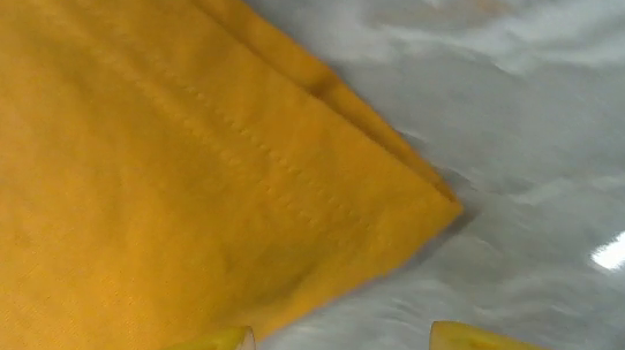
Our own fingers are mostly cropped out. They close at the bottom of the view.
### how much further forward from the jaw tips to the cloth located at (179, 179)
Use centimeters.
Approx. 3.6 centimeters.

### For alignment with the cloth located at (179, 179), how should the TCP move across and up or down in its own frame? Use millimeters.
Move 42 millimeters left and 22 millimeters up.

